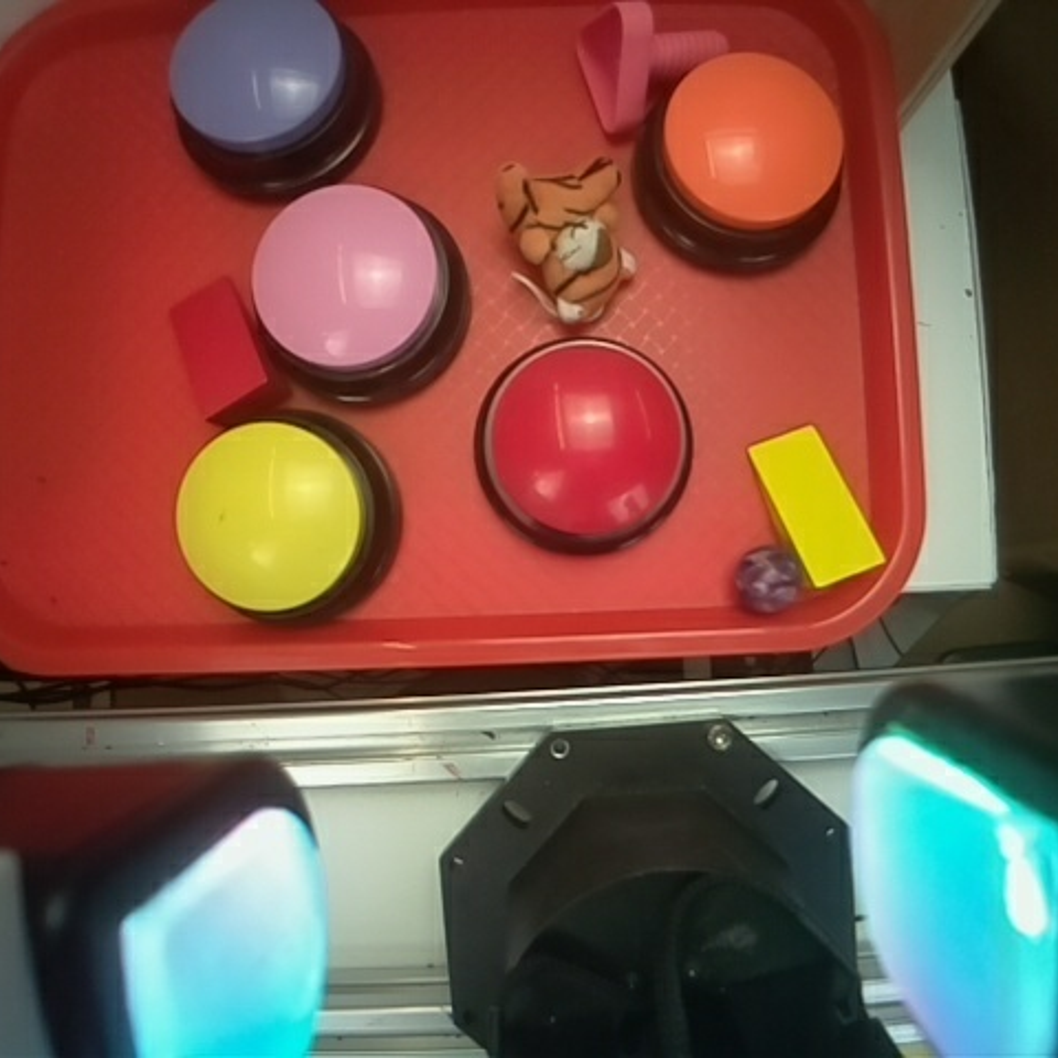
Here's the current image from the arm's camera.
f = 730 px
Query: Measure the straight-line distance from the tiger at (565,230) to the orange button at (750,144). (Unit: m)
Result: 0.079m
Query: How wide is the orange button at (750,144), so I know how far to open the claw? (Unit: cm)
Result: 7.1cm
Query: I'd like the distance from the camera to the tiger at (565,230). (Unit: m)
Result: 0.275m
